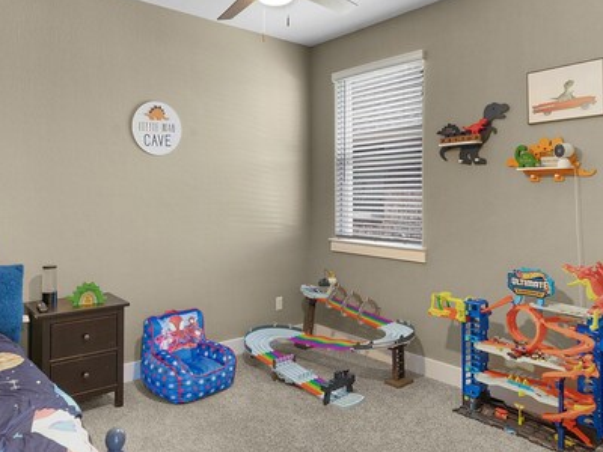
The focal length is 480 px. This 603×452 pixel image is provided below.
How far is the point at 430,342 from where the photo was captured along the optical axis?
3.66 metres

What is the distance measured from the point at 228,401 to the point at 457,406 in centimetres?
143

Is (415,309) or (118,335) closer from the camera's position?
(118,335)

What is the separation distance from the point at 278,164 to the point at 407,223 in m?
1.22

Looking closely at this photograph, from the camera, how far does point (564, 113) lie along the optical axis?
2.92m

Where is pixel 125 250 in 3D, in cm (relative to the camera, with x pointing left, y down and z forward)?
(125, 18, 332)

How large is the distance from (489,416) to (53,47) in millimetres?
3505

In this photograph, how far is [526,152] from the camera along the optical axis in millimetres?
2969

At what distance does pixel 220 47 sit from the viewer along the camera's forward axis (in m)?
3.74

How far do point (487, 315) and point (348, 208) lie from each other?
1.55 meters

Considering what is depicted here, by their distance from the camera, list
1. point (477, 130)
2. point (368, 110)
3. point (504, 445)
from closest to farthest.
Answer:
1. point (504, 445)
2. point (477, 130)
3. point (368, 110)

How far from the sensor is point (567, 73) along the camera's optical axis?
2889mm

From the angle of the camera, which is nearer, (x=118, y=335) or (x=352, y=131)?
(x=118, y=335)

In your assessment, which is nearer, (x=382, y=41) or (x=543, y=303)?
(x=543, y=303)

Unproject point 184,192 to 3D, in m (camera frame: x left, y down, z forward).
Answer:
(0.90, -0.26, 3.61)

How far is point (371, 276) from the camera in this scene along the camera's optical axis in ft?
13.2

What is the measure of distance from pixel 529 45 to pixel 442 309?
1.72m

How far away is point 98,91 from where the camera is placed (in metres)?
3.11

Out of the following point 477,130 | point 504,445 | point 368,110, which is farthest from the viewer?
point 368,110

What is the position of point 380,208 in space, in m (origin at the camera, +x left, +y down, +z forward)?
(-0.63, -0.15, 4.02)

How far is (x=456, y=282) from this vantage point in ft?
11.5

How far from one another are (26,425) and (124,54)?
2557 mm

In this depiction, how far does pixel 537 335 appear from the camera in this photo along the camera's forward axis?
8.98 ft
